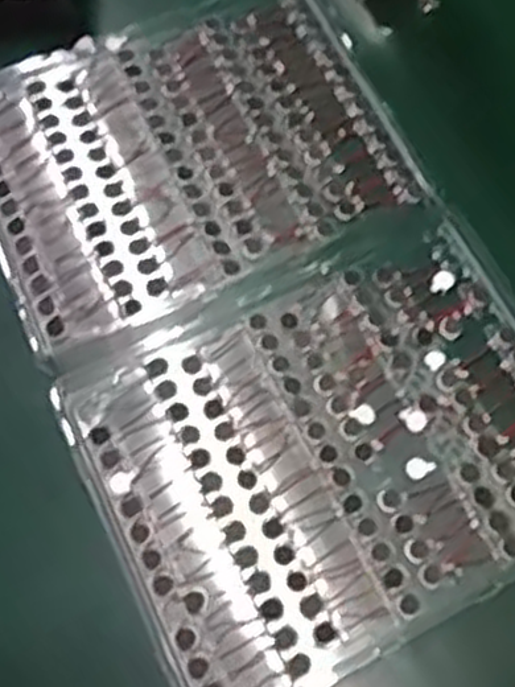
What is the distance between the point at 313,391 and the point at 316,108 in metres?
0.159

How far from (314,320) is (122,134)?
14.7 cm

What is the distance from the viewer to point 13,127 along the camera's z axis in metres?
0.519

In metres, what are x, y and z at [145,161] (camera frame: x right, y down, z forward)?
(-0.057, -0.094, 0.510)

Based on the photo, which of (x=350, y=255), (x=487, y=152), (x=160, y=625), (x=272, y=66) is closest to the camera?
(x=160, y=625)

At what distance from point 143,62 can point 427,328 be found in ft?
0.702

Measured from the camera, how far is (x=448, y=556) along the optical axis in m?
0.424

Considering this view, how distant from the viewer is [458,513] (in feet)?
1.411

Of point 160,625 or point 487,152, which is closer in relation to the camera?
point 160,625

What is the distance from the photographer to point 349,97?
51.7cm

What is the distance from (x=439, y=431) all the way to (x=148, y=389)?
132mm

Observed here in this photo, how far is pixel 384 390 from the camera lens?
1.483ft

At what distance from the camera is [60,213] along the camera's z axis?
1.636ft

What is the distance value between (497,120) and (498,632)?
30.3cm

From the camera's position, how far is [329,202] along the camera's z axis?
0.493 meters

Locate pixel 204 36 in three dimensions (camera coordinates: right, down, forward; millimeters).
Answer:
(-29, -168, 536)

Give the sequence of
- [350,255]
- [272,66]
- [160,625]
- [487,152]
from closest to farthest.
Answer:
1. [160,625]
2. [350,255]
3. [272,66]
4. [487,152]

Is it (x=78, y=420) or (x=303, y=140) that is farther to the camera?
(x=303, y=140)

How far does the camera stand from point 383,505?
1.421ft

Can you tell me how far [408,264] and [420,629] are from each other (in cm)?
16.7

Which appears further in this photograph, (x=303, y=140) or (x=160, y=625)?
(x=303, y=140)

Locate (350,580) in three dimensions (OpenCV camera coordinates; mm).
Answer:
(39, 98, 422)

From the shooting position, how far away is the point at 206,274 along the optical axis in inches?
18.90
